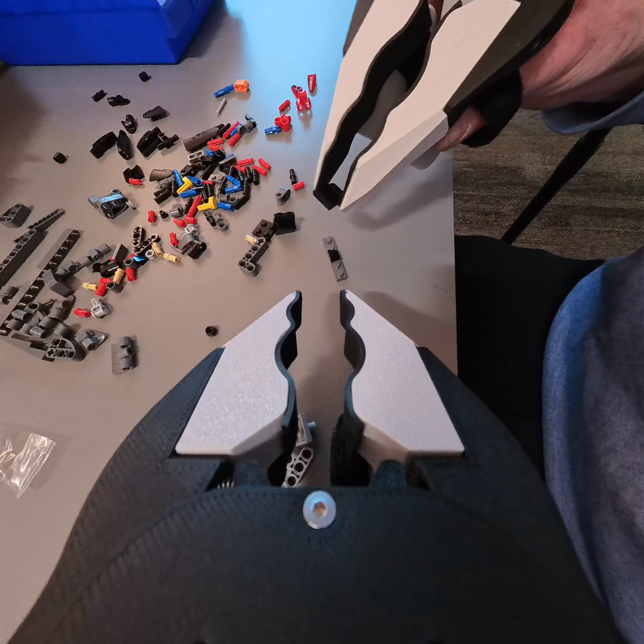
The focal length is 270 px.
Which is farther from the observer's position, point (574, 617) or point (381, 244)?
point (381, 244)

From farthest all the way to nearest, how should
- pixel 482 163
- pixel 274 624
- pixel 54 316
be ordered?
pixel 482 163, pixel 54 316, pixel 274 624

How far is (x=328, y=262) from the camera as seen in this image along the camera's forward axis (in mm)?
212

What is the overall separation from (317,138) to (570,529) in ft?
1.207

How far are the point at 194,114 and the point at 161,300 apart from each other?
0.228m

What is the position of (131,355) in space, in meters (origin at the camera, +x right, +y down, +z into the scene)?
(-0.136, 0.024, 0.192)

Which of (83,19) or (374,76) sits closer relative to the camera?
(374,76)

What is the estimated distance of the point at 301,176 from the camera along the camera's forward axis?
248 millimetres

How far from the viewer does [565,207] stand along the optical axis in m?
1.104

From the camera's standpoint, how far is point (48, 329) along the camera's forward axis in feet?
0.673

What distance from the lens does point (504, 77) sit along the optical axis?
0.402ft

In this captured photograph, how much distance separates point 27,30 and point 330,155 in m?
0.478

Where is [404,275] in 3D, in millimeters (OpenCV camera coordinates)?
(61, -34, 201)

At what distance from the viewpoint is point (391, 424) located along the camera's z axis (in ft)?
0.224

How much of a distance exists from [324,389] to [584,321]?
0.700 feet

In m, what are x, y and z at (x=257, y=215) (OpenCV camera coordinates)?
(-0.057, -0.093, 0.235)

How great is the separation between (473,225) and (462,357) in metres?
1.080

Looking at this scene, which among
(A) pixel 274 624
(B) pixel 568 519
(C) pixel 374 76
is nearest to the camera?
(A) pixel 274 624

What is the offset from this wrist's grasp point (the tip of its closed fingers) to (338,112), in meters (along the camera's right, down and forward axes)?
(0.009, -0.098, -0.006)

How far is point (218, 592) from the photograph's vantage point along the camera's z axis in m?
0.040

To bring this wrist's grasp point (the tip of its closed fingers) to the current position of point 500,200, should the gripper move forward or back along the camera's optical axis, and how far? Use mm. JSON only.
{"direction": "forward", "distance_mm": 994}

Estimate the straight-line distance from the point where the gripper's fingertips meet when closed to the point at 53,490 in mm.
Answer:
205

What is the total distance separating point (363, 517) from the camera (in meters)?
0.048

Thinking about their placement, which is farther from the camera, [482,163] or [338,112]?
[482,163]

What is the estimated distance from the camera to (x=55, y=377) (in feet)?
0.641

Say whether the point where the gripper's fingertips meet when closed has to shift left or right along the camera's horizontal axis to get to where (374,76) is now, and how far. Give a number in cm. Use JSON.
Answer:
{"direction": "right", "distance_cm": 2.7}

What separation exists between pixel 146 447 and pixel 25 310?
24.7 cm
